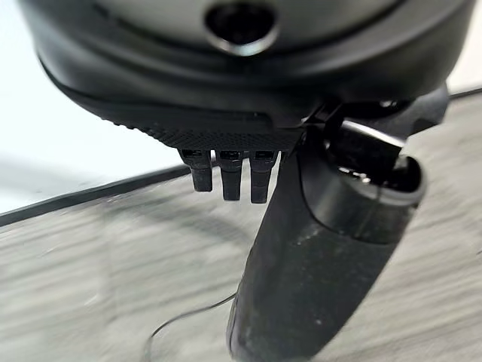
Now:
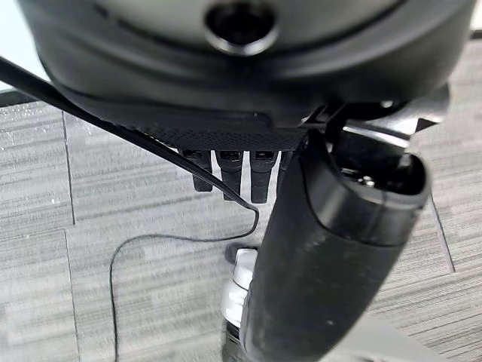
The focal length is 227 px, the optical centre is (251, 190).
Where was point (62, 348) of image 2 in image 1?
out of view
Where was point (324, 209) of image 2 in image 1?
moved
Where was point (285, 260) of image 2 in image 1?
on the gripper
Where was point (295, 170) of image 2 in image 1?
on the gripper
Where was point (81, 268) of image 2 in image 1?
out of view
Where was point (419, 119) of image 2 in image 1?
on the gripper
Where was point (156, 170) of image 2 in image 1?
[188, 255]
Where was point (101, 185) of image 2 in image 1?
[135, 275]
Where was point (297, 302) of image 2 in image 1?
on the gripper
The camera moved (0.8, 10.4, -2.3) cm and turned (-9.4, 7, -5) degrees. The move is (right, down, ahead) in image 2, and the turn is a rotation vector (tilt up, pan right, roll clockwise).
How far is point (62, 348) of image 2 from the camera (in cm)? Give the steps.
In image 1: out of view, so can't triangulate
Depth ≈ 51.4 cm
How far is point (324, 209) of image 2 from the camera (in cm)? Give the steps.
In image 1: it moved, so can't triangulate
Depth ≈ 5.0 cm
